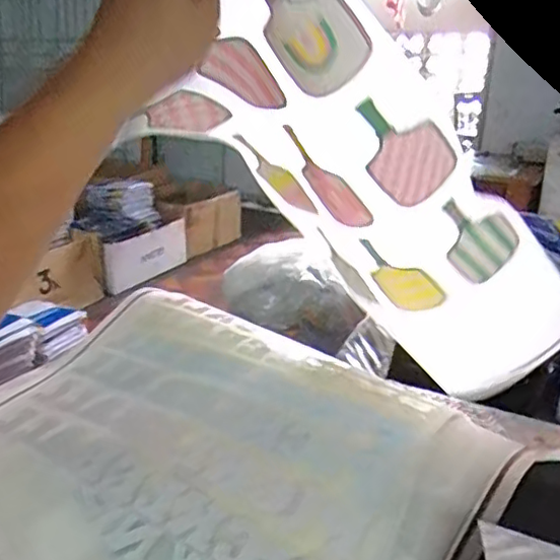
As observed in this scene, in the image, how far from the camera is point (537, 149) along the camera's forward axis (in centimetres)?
249.5

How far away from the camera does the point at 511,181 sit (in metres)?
2.390

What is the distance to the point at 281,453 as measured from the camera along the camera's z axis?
0.467 metres

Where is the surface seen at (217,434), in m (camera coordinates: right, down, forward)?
(-0.049, 0.120, 0.482)

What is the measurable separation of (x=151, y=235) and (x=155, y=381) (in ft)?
7.842

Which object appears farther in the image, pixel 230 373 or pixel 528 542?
pixel 230 373

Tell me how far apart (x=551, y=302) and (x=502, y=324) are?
54 millimetres

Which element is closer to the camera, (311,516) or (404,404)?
(311,516)

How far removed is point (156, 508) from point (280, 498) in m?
0.088

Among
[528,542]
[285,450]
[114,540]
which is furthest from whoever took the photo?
[285,450]

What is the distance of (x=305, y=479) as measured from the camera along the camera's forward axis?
0.449m

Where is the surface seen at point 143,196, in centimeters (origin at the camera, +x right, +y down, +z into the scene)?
(-63.8, -39.0, 283.2)

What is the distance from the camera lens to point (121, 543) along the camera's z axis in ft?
1.393

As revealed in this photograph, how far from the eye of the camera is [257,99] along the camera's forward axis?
46.9 cm

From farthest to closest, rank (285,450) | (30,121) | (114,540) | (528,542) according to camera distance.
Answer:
(285,450), (114,540), (528,542), (30,121)

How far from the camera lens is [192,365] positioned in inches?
22.13

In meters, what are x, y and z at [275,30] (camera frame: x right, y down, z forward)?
(-0.003, -0.161, 0.392)

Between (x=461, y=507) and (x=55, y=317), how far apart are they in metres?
1.882

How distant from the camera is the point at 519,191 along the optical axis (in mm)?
2404

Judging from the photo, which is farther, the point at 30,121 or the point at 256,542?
the point at 256,542

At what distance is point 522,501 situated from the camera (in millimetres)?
425

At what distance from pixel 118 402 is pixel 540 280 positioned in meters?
0.447

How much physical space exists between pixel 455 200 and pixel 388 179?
7.1 centimetres
